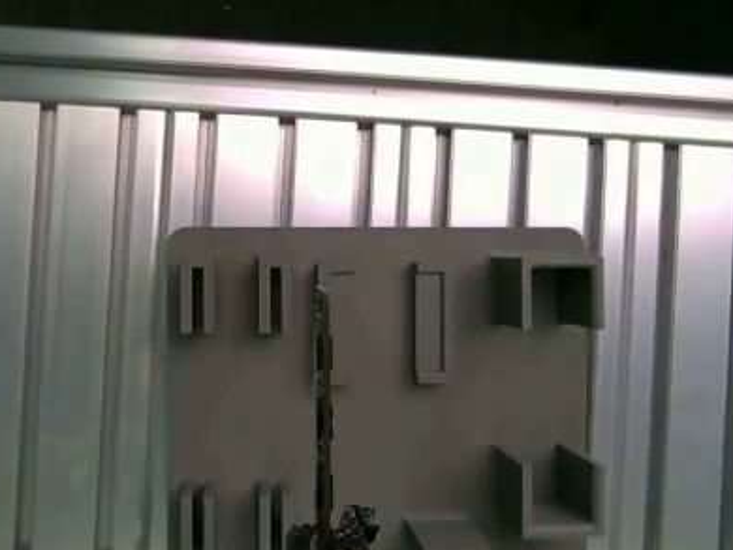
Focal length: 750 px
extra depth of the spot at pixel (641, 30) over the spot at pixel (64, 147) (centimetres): 92
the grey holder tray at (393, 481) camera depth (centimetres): 38
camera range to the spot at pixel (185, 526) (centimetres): 34
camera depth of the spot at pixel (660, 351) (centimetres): 40
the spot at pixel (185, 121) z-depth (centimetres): 36
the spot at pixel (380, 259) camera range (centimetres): 37
